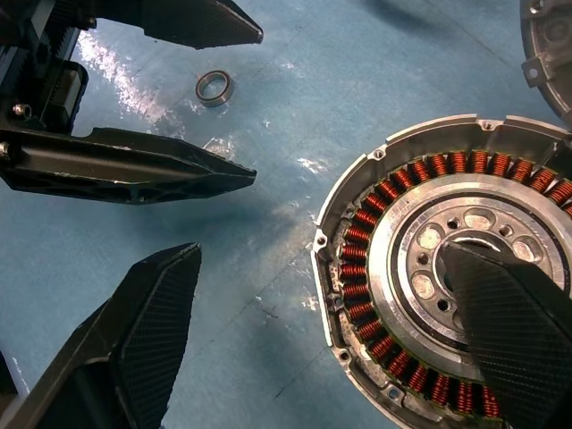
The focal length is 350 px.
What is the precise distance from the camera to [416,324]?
10.7cm

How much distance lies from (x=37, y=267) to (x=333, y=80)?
20.2 cm

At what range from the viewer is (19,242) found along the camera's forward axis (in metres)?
0.22

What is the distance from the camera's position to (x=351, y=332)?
0.374ft

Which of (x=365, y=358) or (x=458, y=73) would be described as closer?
(x=365, y=358)

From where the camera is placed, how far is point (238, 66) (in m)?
0.21

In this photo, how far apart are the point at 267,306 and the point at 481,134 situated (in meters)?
0.11

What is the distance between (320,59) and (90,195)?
5.53 inches

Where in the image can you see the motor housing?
(447,295)

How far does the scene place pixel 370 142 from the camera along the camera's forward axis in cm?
17.0

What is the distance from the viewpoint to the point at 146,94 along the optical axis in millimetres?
228

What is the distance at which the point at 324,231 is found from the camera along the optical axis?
0.410ft

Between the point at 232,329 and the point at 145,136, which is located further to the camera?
the point at 232,329

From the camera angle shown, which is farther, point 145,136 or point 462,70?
point 462,70

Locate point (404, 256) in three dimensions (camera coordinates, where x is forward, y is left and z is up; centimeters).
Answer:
(11.6, -4.0, -1.4)

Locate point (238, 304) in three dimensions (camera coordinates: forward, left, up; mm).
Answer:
(164, 21, -42)

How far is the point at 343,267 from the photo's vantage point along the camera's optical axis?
0.12 metres

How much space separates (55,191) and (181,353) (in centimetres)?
6.7
